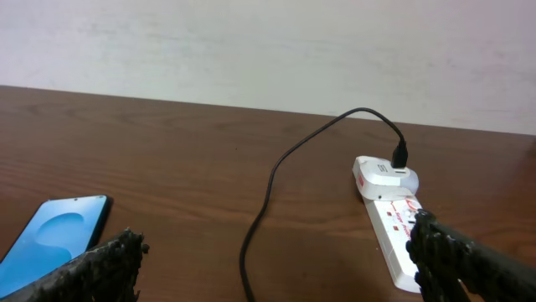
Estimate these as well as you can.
The distance from the camera to the white adapter at 388,184 comes out to 13in.
The left-right offset of the white adapter at 388,184 with respect to the end effector is 6in right.
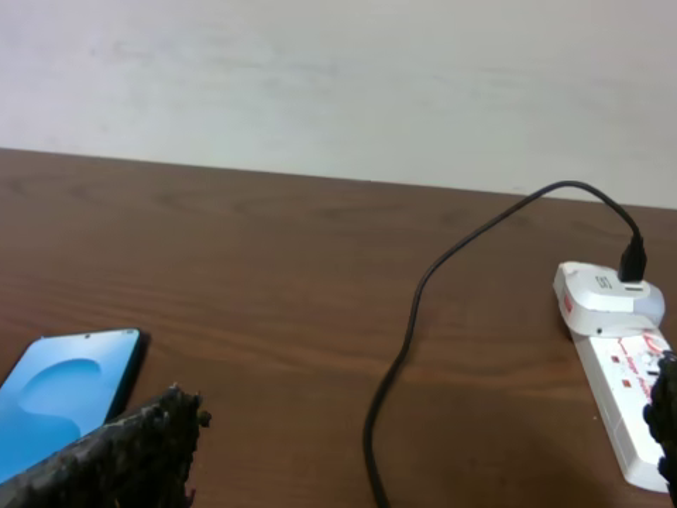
The distance from the camera to the white adapter at 612,311 comes out to 13in.
The left-right offset of the white adapter at 612,311 with respect to the end effector is 6in right.
